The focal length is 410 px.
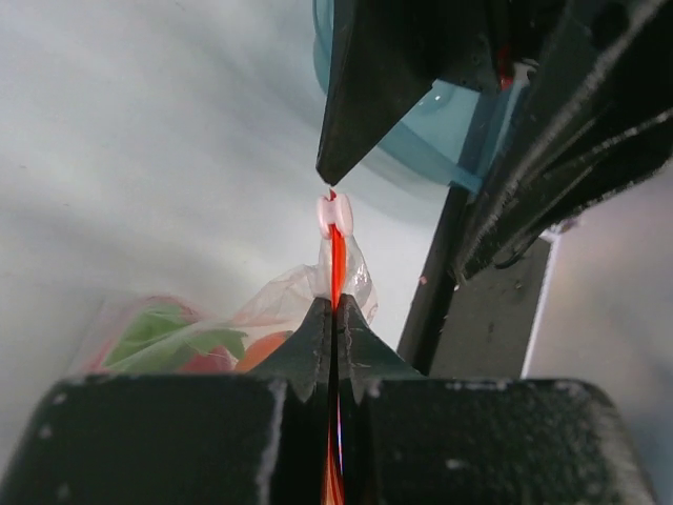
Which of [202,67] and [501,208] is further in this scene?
[202,67]

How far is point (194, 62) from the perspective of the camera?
12.53 inches

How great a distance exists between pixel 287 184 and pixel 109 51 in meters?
0.16

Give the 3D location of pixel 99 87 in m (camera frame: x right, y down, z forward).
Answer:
(-0.170, -0.119, 0.288)

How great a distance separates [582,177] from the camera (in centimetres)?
13.8

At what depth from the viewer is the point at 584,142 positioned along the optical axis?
126mm

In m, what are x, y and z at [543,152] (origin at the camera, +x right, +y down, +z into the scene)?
(0.058, -0.030, 0.117)

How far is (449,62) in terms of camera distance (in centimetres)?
19.3

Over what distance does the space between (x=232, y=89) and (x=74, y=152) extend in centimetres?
12.6

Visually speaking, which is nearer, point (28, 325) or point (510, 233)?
point (510, 233)

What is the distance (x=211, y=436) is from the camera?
3.2 cm

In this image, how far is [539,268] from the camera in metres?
0.47

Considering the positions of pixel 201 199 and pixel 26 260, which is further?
pixel 201 199

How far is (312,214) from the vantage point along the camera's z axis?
354 mm

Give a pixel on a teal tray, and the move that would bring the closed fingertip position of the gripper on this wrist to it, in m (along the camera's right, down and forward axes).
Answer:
[452,130], offset (0.120, -0.149, 0.282)

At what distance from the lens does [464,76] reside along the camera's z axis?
0.630ft

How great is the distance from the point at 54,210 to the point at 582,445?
1.051 feet

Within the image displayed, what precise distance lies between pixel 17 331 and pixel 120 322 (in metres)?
0.06
